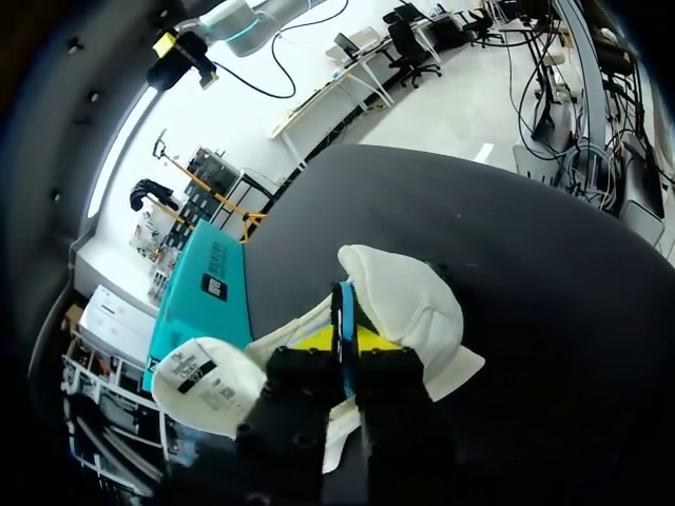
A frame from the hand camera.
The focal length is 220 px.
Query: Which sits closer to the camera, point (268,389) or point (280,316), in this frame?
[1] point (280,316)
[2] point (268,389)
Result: 2
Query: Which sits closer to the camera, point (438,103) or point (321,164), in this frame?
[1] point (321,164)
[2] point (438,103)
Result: 1
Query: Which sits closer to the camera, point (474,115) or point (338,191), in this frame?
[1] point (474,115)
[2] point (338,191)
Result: 2
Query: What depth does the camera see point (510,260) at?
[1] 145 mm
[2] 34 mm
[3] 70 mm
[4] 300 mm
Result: 1
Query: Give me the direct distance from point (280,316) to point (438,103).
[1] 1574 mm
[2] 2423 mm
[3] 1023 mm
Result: 2
